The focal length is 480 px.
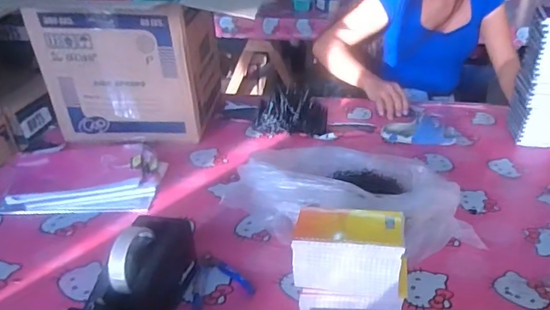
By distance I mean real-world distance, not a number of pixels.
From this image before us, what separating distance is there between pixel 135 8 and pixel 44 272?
529 millimetres

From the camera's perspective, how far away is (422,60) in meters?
1.457

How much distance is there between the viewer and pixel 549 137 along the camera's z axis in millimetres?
1051

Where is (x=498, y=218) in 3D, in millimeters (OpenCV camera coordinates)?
(410, 114, 825)

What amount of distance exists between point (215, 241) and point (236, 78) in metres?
1.885

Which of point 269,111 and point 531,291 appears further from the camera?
point 269,111

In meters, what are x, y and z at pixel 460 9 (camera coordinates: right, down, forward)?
(0.545, -0.427, 1.388)

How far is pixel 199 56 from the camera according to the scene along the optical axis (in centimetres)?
114.6

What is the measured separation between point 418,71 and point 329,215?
100.5cm

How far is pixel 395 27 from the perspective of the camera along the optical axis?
4.632 ft

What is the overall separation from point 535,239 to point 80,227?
78.4 centimetres

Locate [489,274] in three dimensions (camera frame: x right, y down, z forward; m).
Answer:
(0.331, 0.184, 0.691)

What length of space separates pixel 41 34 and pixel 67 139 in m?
0.224

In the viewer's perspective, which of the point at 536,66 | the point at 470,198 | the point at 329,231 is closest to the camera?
the point at 329,231

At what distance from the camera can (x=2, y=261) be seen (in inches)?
31.75

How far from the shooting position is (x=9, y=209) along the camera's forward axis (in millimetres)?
934

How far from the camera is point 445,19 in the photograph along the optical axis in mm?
1391

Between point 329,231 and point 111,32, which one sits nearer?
point 329,231

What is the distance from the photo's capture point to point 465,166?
99.6 cm

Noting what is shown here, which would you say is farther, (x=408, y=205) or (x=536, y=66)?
(x=536, y=66)

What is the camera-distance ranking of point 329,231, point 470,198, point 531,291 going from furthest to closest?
point 470,198
point 531,291
point 329,231

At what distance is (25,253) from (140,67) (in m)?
0.436

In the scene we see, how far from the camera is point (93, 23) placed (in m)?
1.049
